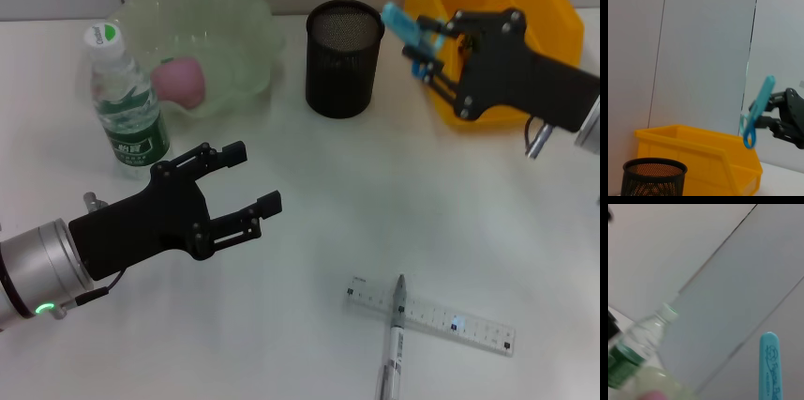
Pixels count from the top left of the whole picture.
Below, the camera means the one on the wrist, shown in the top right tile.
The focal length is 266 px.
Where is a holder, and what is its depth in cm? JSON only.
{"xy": [654, 178], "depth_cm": 32.2}
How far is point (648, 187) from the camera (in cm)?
32.4
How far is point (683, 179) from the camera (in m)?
0.355
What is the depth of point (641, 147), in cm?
49.2
